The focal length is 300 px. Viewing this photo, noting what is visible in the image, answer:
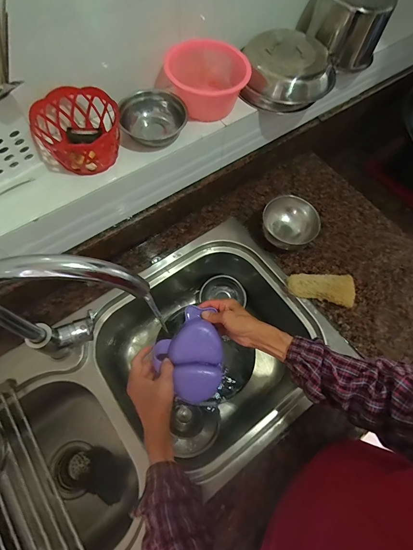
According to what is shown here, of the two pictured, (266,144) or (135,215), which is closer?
(135,215)

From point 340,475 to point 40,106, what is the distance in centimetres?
68.7

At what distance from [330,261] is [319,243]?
51mm

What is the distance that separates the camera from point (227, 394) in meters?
0.66

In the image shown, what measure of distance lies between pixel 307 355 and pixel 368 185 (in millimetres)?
695

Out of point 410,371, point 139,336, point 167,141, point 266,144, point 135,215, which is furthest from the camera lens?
point 139,336

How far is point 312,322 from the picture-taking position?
25.00 inches

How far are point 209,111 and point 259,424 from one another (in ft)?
1.97

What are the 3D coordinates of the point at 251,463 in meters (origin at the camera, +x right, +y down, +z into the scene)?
(0.078, 0.324, 0.509)

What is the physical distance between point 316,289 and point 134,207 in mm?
424

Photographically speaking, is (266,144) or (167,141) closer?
(167,141)

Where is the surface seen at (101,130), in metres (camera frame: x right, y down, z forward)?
(-0.186, -0.258, 0.526)

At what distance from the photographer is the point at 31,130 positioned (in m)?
0.45

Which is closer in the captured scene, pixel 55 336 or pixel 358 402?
pixel 358 402

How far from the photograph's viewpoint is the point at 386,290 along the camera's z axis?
0.66 meters

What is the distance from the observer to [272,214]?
2.194 feet

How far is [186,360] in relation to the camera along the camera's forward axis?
498mm

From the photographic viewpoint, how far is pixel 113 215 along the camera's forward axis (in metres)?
0.62

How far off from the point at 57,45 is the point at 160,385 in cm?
53.9

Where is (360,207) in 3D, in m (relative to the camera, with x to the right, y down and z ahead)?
(0.387, -0.168, 0.743)

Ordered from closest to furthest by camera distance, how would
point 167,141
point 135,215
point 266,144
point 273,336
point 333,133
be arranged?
1. point 273,336
2. point 167,141
3. point 135,215
4. point 266,144
5. point 333,133

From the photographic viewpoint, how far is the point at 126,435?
1.786 feet

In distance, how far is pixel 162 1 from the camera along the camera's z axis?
48.3cm
